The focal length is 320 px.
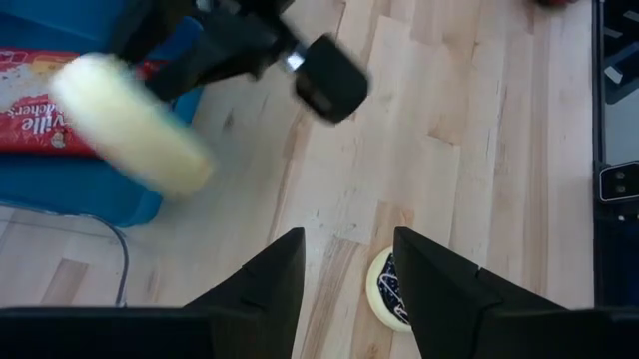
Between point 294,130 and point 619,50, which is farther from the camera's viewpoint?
point 619,50

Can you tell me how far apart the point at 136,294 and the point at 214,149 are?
0.483 ft

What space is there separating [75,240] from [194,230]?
3.86 inches

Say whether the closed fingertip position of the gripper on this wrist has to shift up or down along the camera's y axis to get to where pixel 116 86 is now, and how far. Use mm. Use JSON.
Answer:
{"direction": "up", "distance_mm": 56}

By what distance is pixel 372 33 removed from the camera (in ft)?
1.29

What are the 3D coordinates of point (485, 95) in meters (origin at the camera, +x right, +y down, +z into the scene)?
(0.206, -0.110, 0.405)

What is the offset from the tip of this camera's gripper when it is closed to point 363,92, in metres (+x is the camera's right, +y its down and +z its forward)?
(0.011, -0.065, 0.056)

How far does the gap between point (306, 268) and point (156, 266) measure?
0.13 metres

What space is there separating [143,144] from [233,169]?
0.628ft

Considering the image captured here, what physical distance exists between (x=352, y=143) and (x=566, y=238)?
277 millimetres

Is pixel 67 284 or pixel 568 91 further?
pixel 568 91

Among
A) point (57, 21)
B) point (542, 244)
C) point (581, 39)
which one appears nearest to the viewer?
point (57, 21)

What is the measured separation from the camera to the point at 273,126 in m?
0.34

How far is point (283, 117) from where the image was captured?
1.128ft

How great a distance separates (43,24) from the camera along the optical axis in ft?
1.03

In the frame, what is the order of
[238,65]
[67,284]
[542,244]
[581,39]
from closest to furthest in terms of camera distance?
[238,65] → [67,284] → [542,244] → [581,39]

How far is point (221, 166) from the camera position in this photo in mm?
318

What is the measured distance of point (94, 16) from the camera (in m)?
0.29

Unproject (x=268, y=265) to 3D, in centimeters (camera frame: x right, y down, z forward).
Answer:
(-1.3, 1.9, 7.5)

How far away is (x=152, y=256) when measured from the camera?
286mm

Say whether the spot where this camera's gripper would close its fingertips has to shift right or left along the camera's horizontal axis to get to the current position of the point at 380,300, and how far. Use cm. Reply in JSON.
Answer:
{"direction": "right", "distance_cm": 4.3}

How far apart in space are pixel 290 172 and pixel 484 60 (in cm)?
30.1

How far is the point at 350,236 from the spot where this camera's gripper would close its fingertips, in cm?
22.1

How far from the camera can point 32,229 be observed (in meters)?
0.27

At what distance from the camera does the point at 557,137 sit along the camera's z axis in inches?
16.19

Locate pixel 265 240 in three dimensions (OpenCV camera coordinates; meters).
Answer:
(-0.054, 0.056, 0.309)

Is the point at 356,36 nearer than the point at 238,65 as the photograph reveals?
No
